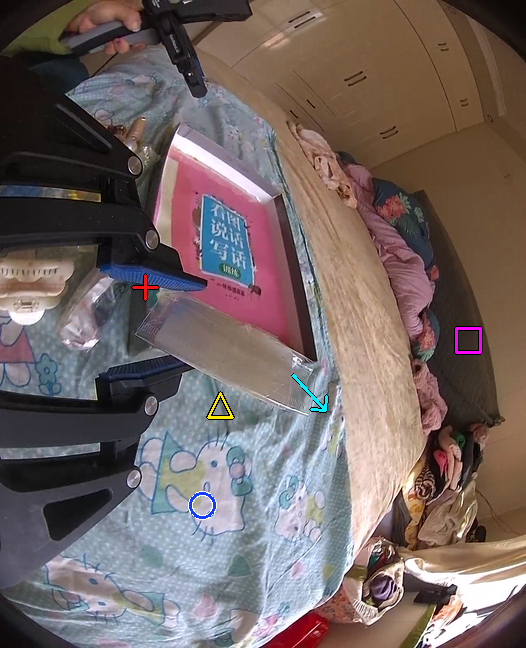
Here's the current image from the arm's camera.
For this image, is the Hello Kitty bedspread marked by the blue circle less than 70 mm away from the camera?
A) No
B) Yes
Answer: A
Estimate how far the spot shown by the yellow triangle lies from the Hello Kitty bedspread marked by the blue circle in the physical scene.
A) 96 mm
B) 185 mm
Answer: A
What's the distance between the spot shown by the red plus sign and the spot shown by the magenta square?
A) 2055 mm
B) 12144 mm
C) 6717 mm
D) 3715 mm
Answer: A
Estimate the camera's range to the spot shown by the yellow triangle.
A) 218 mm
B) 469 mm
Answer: A
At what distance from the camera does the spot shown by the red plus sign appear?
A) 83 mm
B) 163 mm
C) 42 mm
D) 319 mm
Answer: B
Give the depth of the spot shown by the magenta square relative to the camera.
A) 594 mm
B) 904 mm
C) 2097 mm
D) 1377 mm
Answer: D
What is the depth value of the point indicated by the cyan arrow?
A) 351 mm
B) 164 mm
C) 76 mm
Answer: A
